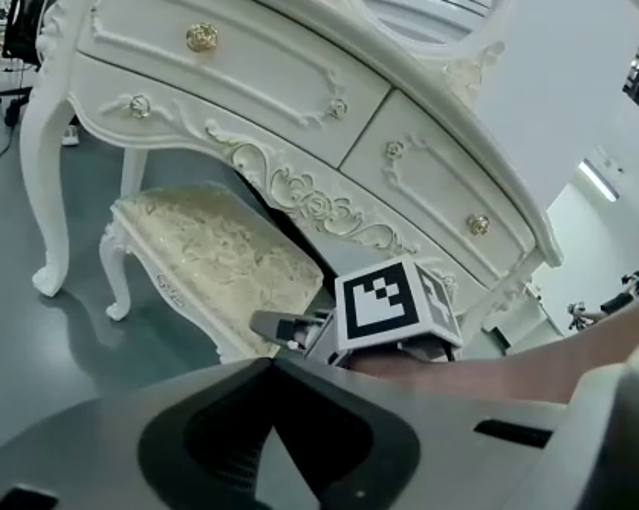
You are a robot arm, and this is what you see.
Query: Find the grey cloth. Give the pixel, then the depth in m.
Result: not found
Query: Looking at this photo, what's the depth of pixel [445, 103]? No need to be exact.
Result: ~0.22 m
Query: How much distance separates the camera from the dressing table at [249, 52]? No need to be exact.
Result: ~0.18 m
